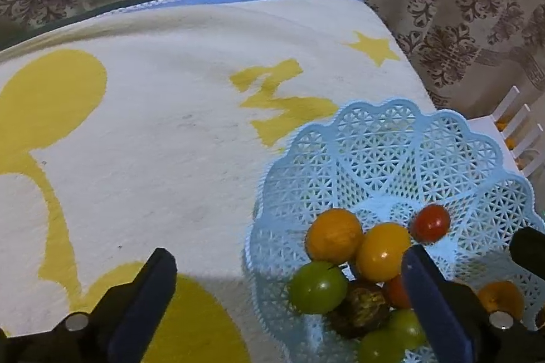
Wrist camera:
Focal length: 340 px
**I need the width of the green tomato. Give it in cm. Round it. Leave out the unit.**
4

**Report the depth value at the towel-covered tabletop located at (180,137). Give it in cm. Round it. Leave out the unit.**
28

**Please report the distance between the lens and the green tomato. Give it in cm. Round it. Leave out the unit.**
19

